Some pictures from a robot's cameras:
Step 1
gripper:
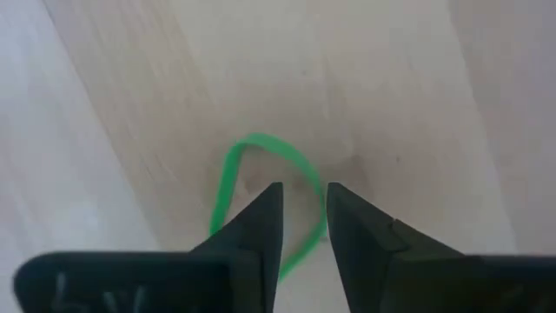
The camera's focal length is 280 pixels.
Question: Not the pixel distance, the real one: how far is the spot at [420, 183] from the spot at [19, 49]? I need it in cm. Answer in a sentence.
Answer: My estimate is 17.0 centimeters.

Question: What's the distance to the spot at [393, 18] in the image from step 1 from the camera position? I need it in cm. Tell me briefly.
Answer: 10.2 centimeters, roughly.

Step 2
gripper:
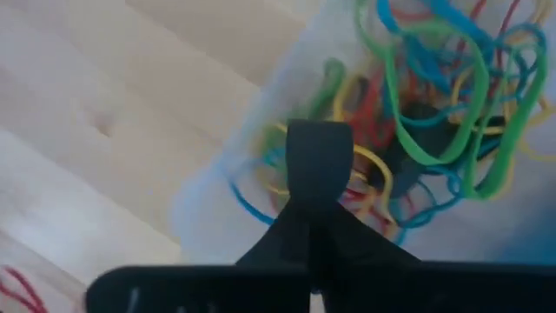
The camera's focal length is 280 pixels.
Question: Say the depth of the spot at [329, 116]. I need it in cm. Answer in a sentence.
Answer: The camera is 17.6 centimeters from the spot at [329, 116].

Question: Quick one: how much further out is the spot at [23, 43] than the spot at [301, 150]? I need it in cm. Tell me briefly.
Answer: 13.1 centimeters farther.

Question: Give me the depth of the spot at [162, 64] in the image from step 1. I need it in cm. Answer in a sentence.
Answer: It's roughly 11.1 centimeters from the lens.

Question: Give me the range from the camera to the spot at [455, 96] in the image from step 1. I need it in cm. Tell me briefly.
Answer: Roughly 10.5 centimeters.

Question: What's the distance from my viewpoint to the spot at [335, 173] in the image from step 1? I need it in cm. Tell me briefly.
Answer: Approximately 11.3 centimeters.

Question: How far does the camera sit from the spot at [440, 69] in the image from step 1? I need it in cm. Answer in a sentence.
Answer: That's 10.4 centimeters.

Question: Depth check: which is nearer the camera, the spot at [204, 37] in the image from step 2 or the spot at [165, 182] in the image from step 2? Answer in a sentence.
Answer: The spot at [204, 37] in the image from step 2 is the nearer one.

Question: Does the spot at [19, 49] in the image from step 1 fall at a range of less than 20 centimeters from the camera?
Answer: Yes

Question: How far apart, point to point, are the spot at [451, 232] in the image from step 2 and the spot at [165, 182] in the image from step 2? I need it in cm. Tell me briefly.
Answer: 20.8 centimeters

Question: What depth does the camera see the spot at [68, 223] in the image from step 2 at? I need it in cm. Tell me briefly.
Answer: Roughly 24.7 centimeters from the viewpoint.

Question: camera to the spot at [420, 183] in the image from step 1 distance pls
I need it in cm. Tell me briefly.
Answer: 11.1 centimeters or so.

